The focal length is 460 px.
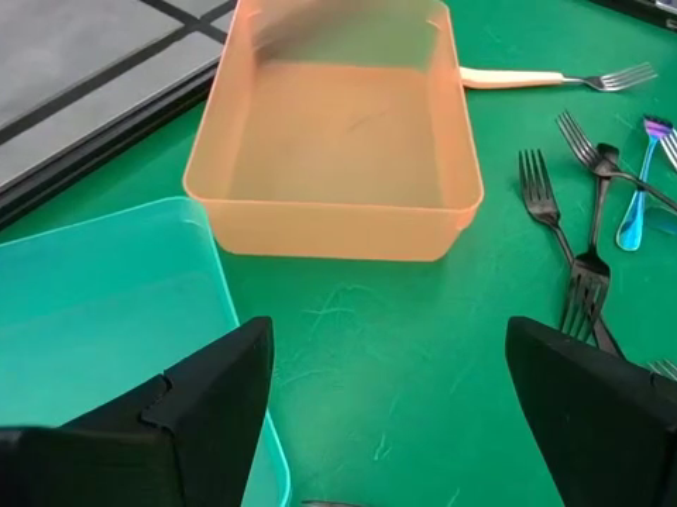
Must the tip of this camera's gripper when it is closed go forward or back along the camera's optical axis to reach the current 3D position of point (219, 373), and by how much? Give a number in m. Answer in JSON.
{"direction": "back", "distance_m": 0.034}

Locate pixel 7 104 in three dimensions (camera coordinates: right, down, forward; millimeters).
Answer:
(-1155, -519, 1609)

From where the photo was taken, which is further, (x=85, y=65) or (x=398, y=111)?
(x=85, y=65)

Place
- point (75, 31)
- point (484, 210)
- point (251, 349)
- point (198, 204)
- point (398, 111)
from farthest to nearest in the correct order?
point (75, 31), point (398, 111), point (484, 210), point (198, 204), point (251, 349)

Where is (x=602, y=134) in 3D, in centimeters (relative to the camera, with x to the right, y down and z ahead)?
(24.3, -10.9, 41.2)

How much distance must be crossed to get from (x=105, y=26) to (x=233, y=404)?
226.3cm

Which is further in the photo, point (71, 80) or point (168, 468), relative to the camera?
point (71, 80)

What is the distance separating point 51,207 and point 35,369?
5.26 inches

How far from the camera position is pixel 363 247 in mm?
311

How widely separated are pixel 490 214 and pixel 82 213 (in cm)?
31.4

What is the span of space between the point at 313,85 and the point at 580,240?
0.904 ft

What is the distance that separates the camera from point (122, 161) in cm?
38.1

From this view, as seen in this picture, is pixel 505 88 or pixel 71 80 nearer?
pixel 505 88

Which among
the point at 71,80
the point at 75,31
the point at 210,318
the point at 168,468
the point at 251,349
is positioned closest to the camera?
the point at 168,468

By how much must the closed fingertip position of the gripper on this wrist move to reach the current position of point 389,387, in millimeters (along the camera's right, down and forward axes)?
(19, 62, 168)

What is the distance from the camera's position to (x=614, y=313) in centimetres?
30.9

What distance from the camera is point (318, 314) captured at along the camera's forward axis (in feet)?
1.00

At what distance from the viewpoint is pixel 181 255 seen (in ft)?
0.99

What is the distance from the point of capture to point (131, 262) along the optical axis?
294 mm

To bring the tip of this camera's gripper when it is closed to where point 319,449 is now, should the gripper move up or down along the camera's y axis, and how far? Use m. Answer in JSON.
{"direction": "down", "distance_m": 0.091}

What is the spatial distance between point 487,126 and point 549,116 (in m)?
0.07

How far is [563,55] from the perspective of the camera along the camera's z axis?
481 millimetres

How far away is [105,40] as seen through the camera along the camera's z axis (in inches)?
72.36

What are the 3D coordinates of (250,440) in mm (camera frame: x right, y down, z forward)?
(-17, 37, 89)

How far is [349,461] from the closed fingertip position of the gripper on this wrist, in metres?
0.17

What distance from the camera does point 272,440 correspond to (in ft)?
0.81

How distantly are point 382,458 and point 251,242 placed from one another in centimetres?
15.9
